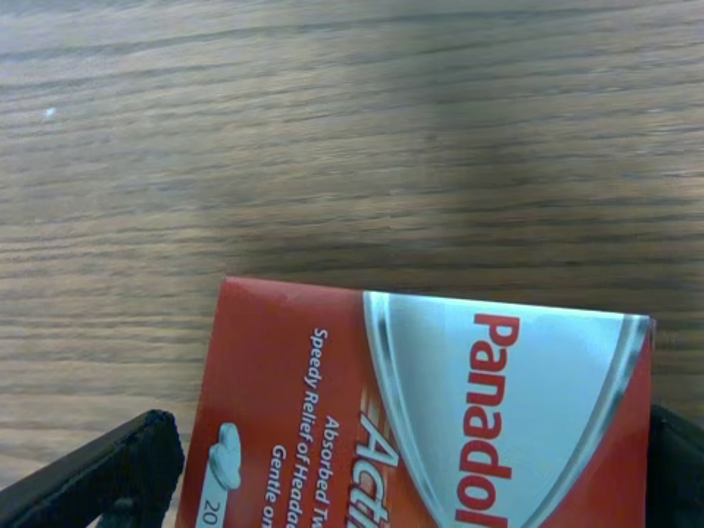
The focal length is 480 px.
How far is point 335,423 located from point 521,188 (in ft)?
0.253

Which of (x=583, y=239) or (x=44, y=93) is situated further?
(x=44, y=93)

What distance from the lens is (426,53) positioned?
13.9 centimetres

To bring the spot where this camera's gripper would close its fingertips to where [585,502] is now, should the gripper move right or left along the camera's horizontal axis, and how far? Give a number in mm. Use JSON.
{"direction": "right", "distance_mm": 32}

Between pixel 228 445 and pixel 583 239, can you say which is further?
pixel 583 239

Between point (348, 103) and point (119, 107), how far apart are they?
0.263 feet

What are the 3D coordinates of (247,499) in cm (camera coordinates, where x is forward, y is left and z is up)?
(9.0, 1.9, -4.4)

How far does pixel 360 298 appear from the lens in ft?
0.296

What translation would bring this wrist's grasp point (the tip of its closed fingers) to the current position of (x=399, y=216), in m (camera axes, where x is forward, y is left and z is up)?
(0.035, -0.006, 0.047)

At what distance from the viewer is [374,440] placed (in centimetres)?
8.6

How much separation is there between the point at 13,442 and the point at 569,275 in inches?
6.52

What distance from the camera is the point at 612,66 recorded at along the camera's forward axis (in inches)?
4.83

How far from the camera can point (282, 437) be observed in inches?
3.55

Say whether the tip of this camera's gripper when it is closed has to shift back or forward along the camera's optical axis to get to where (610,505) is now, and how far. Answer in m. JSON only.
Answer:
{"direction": "back", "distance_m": 0.020}

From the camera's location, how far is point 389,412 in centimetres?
8.6

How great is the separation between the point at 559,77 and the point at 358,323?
9.1 cm

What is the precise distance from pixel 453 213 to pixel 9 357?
14.3cm

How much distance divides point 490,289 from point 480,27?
78mm

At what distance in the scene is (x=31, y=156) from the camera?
0.563 ft

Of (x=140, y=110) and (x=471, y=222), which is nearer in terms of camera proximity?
(x=471, y=222)

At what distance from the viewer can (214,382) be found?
3.78 inches

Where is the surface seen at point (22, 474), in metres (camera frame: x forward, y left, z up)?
(0.145, 0.095, -0.061)

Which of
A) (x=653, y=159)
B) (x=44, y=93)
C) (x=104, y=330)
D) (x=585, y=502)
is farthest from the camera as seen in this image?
(x=44, y=93)

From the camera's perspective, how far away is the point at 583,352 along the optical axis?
79mm

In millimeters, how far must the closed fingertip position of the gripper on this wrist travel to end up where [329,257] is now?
54

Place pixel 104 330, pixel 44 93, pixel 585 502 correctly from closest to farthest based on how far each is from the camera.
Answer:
pixel 585 502
pixel 104 330
pixel 44 93

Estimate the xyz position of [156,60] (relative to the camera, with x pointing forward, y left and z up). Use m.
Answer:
(0.166, 0.066, 0.068)
